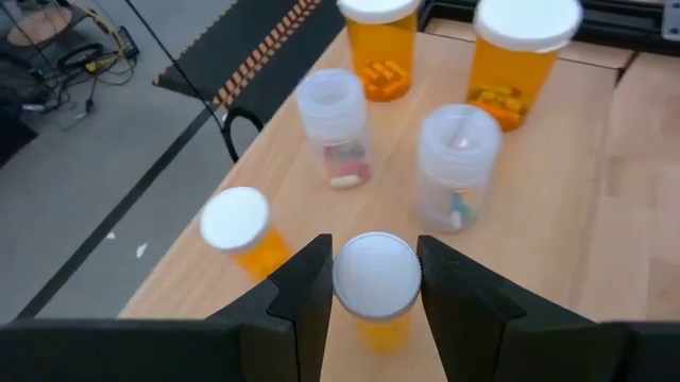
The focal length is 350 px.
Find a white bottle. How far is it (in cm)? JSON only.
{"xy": [459, 142], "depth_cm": 13.5}
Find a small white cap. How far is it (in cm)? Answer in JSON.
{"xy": [235, 216], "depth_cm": 12.7}
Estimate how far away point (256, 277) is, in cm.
16.8
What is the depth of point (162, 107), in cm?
176.0
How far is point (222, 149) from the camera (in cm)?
155.3
